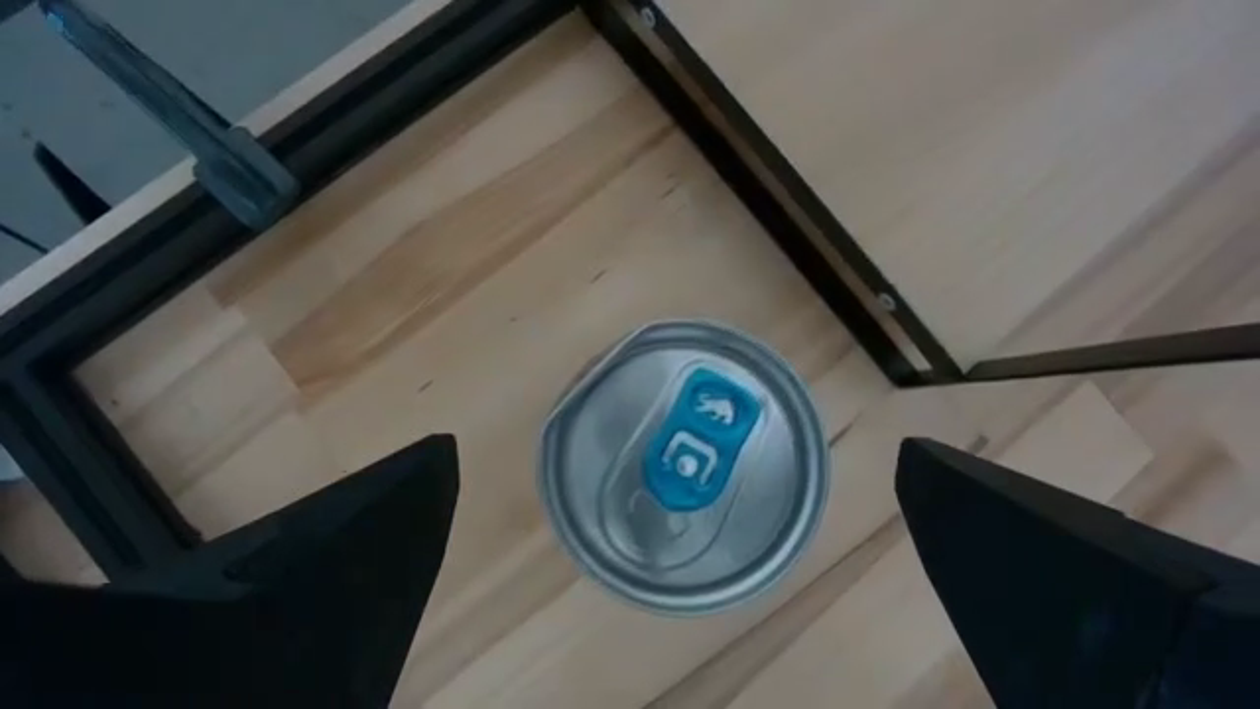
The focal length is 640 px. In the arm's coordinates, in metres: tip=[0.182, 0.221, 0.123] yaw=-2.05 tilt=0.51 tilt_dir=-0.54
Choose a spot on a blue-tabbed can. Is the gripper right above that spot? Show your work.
Blue-tabbed can: pixel (686, 467)
Where the gripper would land: (692, 471)
Offset right in the image ≈ 0.000 m
Offset up in the image ≈ 0.001 m
Image right, in the arm's axes = (cos(yaw), sin(yaw)) = (cos(-2.05), sin(-2.05)) = (-0.461, -0.887)
Image up, in the arm's axes = (-sin(yaw), cos(yaw)) = (0.887, -0.461)
Move = offset right * image right + offset up * image up = 0.000 * (-0.461, -0.887) + 0.001 * (0.887, -0.461) = (0.001, 0.000) m
Goal = tip + move = (0.182, 0.221) + (0.001, 0.000) = (0.183, 0.221) m
Length of the move = sqrt(0.001^2 + 0.000^2) = 0.001 m
Lined up (within 0.02 m)? 0.001 < 0.02, so yes
